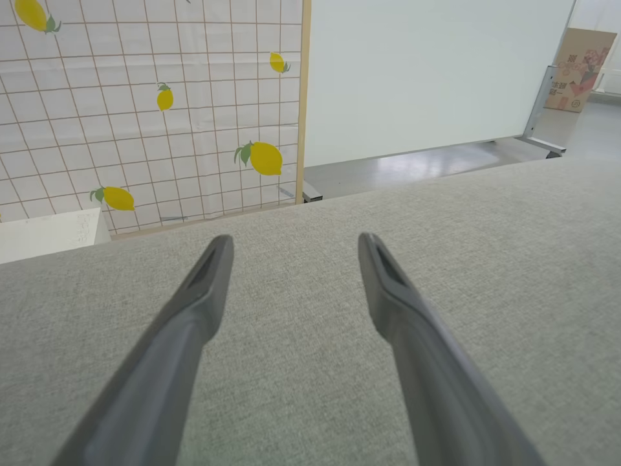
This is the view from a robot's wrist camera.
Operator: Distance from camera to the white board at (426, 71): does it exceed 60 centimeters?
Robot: Yes.
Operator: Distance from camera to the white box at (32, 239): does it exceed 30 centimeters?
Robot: Yes.
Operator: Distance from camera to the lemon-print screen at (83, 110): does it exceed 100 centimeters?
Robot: No.
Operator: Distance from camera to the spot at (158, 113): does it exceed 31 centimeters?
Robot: Yes.
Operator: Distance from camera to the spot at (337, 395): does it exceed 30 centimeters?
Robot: No.
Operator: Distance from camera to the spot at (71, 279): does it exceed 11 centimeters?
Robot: Yes.
